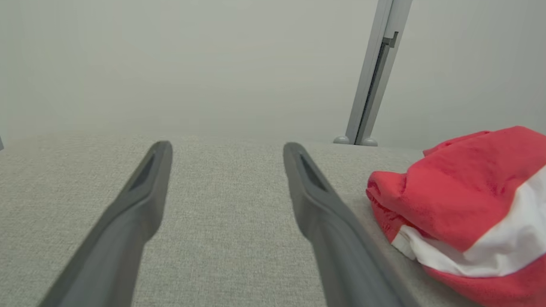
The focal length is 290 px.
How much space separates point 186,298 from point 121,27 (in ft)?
2.082

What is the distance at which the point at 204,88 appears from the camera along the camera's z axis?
0.708 m

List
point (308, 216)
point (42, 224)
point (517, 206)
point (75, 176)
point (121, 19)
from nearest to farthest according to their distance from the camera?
point (308, 216)
point (517, 206)
point (42, 224)
point (75, 176)
point (121, 19)

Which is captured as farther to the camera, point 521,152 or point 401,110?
point 401,110

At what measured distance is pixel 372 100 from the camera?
753 mm

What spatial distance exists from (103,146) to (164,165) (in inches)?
14.64

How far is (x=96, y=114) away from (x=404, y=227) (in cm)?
76.0

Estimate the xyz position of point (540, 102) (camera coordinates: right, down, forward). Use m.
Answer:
(0.643, -0.125, 0.759)

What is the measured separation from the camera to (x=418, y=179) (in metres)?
0.266

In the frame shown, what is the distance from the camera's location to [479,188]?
0.256 meters

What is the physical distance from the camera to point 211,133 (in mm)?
770

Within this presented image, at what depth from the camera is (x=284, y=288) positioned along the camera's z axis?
234 mm

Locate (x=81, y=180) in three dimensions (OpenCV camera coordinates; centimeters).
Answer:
(-22.1, 3.2, 31.8)

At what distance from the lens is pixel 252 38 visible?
652 mm

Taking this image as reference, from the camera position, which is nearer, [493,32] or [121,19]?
[121,19]

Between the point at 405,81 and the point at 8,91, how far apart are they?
3.335 ft

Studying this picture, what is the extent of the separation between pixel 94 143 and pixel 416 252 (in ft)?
1.371

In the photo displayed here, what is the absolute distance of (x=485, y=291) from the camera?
21.6cm

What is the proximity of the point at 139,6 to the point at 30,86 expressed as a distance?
14.96 inches

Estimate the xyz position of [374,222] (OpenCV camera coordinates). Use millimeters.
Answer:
(98, 68, 307)

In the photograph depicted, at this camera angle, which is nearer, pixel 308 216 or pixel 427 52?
pixel 308 216

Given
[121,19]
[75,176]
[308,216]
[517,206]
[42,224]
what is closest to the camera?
[308,216]

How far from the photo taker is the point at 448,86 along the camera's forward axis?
732mm
